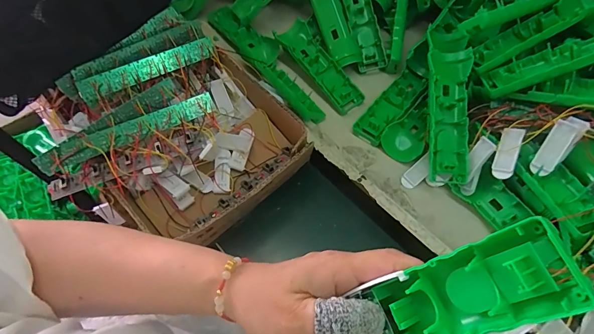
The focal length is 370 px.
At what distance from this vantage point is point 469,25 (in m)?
0.397

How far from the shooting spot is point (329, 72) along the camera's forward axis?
0.509 meters

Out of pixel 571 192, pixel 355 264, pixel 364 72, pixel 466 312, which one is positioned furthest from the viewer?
pixel 364 72

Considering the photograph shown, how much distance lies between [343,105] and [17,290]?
1.270 ft

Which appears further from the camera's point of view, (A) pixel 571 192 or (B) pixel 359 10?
(B) pixel 359 10

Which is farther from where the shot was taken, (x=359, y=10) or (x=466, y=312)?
(x=359, y=10)

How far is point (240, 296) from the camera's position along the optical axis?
0.231 metres

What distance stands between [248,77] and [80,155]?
0.216 meters

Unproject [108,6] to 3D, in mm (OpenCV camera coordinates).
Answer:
(-216, -184, 420)

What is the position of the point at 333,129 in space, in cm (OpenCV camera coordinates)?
(4.8, -5.0, 48.3)

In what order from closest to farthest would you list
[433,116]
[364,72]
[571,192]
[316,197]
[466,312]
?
1. [466,312]
2. [571,192]
3. [433,116]
4. [316,197]
5. [364,72]

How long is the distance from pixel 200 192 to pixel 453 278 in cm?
31.4

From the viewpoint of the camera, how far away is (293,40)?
20.55 inches

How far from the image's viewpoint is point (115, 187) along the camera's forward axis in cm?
38.7

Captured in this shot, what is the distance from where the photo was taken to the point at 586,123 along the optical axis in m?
0.350

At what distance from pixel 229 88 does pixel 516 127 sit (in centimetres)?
34.8

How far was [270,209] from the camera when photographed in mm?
460

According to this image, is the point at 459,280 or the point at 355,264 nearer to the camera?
the point at 459,280

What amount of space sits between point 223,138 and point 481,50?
31.9 centimetres

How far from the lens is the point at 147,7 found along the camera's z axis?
1.464 feet

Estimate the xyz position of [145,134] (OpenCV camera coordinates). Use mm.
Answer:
(-170, -36, 410)

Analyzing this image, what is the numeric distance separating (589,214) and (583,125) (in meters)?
0.086

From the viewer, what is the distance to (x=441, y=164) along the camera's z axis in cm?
41.0
